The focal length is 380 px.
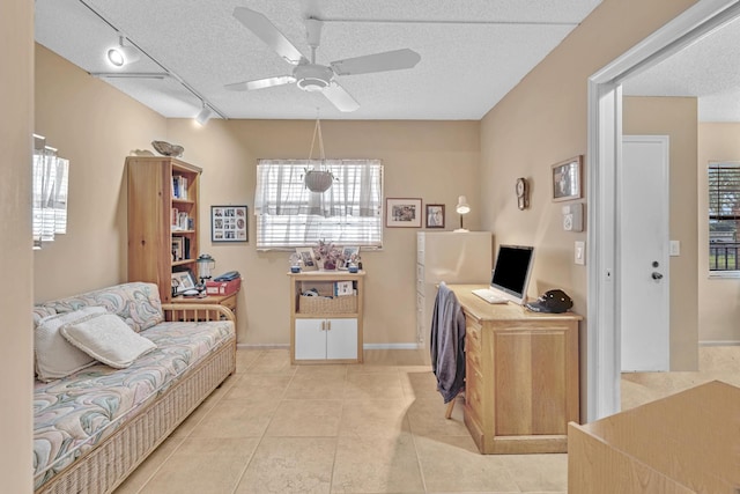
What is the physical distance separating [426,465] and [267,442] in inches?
39.5

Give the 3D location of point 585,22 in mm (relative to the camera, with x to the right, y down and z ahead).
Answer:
(1307, -1360, 2293)

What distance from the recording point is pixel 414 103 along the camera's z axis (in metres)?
3.76

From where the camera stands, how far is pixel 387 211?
4340mm

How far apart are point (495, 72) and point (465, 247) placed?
1.61 metres

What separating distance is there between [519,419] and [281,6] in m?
2.81

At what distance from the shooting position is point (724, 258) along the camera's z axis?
160 inches

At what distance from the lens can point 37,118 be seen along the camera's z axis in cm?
256

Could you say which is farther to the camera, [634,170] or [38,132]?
[634,170]

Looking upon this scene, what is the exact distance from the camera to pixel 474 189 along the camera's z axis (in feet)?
14.4

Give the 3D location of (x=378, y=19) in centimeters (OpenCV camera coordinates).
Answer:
(5, -138, 229)

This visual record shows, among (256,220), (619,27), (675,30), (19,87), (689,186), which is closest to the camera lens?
(19,87)

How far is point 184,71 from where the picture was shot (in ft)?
9.97

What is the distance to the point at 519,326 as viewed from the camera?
7.52 feet

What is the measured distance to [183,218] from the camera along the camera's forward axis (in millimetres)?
3980

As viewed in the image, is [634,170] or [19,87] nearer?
[19,87]

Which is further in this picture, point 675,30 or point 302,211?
point 302,211

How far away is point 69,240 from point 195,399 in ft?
5.12

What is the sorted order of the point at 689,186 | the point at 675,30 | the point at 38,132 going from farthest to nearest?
the point at 689,186, the point at 38,132, the point at 675,30

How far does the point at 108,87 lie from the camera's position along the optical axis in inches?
131

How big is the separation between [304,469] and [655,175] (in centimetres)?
368

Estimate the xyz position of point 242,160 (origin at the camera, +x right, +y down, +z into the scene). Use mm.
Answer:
(-1448, -983, 4285)

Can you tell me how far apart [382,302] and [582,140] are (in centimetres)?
268
